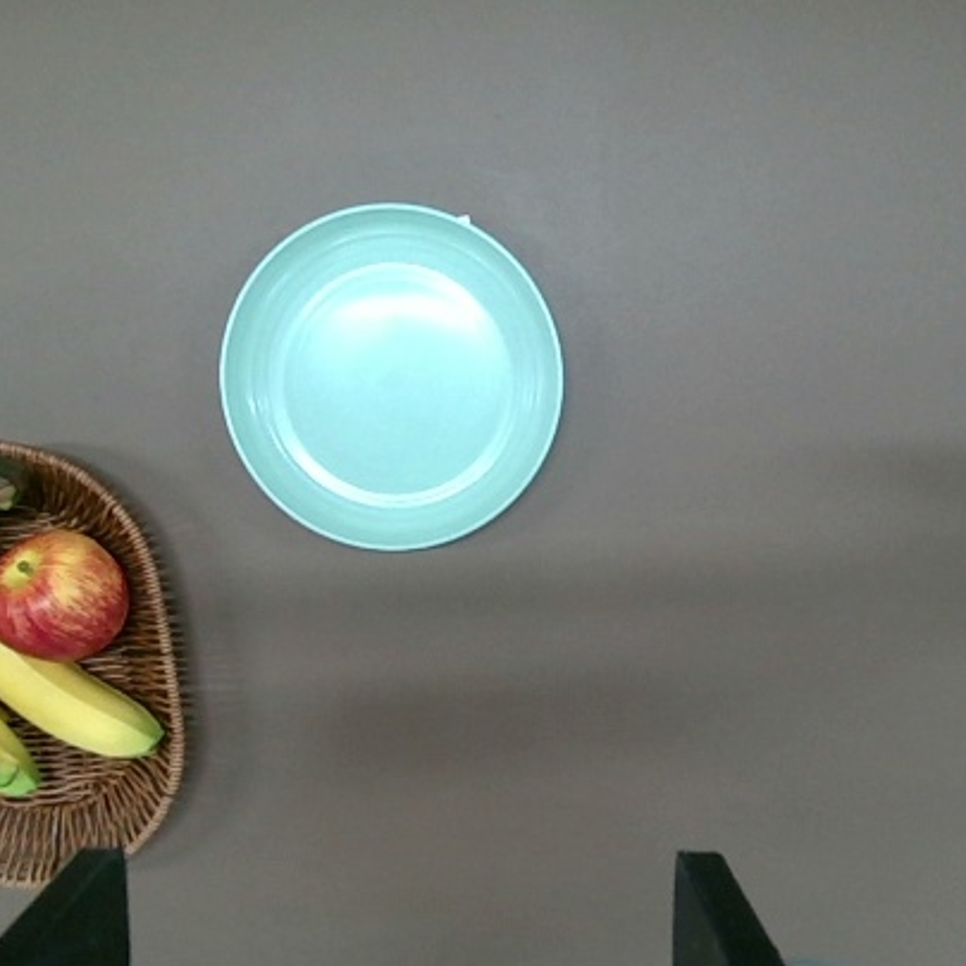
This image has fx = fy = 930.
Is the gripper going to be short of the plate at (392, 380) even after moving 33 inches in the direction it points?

no

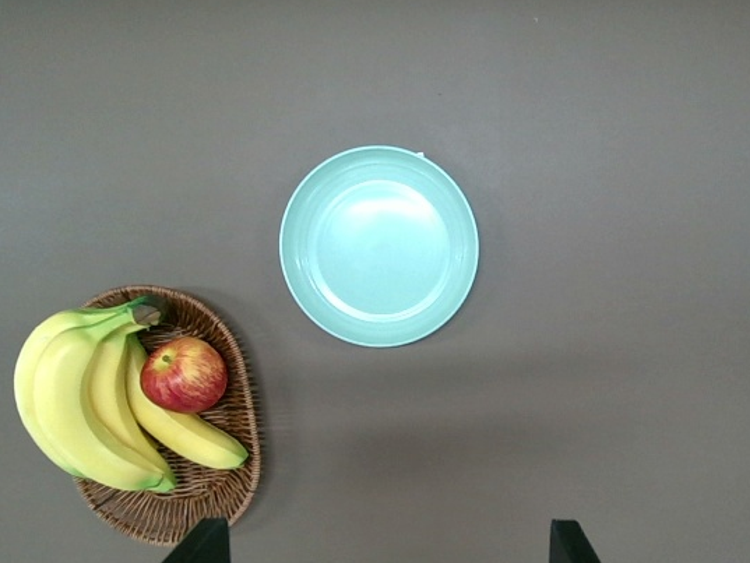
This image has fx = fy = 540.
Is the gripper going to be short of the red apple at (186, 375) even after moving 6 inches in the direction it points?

yes

